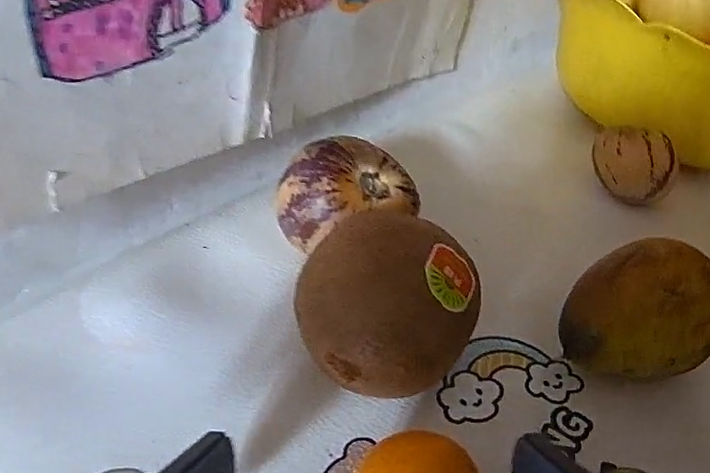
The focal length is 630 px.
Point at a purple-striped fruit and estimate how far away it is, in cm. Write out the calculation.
Position in the image: (347, 193)
Edges: (275, 210), (401, 165)
Size in pixels = √((401 − 275)² + (210 − 165)²) = 134 px
Actual size ≈ 5.1 cm
Depth = focal length × actual size / size in pixels = 630 × 5.1 / 134 = 24.0 cm
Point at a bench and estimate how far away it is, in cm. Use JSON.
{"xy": [30, 383], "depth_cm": 17.5}
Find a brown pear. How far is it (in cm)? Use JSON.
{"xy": [645, 309], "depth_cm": 19.8}
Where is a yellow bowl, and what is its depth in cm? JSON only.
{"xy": [673, 87], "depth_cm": 33.1}
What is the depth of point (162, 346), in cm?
19.8
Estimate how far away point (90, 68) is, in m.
0.172
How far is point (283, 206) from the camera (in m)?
0.228
